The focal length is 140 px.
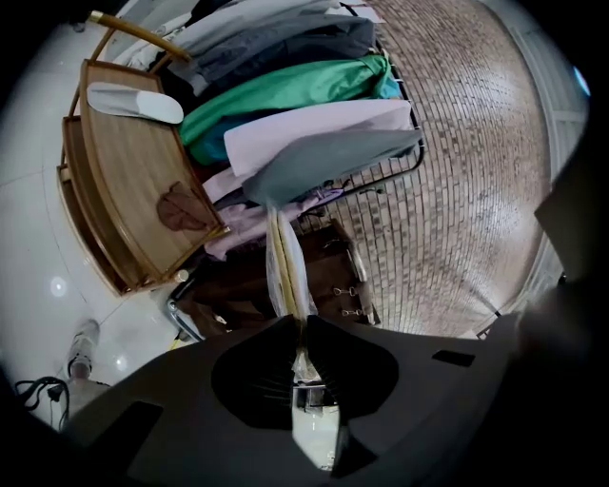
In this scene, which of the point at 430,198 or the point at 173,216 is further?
the point at 430,198

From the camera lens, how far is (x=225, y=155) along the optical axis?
37.7cm

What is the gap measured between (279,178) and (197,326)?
0.827 meters

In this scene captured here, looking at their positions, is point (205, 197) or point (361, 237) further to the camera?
point (361, 237)

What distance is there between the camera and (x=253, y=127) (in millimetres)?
262

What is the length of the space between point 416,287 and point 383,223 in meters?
0.719

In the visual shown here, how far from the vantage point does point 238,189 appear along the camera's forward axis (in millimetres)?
461

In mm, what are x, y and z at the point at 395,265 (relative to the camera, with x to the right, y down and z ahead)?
(668, 167, 922)

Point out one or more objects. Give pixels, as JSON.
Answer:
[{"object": "wooden rack", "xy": [125, 181]}, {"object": "slipper", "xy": [132, 102]}]

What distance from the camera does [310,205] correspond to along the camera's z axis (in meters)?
0.463

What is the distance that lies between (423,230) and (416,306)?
0.815 m

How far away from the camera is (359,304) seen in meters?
0.413

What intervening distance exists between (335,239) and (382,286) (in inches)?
32.36

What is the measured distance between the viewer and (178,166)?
0.318 m

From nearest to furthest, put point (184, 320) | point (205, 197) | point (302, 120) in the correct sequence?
point (302, 120), point (205, 197), point (184, 320)

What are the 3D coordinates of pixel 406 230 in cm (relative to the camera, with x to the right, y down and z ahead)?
(67.4, -7.8, 80.9)

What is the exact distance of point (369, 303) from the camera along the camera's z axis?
407 mm

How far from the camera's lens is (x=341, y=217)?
31.64 inches
